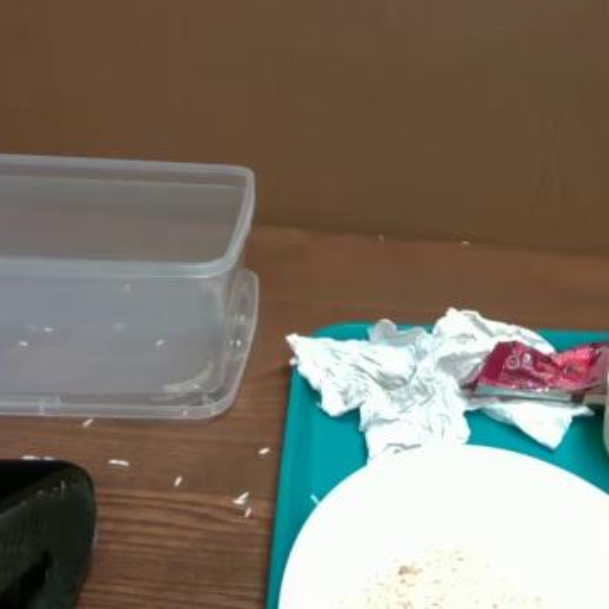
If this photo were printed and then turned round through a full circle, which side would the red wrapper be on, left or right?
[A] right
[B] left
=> A
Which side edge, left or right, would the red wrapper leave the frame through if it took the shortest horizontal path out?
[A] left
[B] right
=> B
